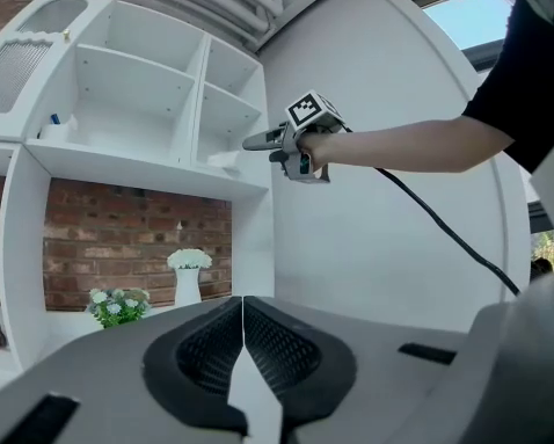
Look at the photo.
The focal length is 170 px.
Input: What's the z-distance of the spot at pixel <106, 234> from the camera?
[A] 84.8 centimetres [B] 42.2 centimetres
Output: [B]
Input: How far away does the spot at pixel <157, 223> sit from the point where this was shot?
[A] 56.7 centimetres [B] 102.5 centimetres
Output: [A]
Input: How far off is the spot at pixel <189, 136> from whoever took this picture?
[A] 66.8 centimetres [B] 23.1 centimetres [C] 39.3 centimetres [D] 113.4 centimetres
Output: [C]
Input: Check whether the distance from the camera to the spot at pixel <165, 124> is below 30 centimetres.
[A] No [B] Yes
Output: [A]
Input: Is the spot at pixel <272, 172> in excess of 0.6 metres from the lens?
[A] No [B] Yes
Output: [B]
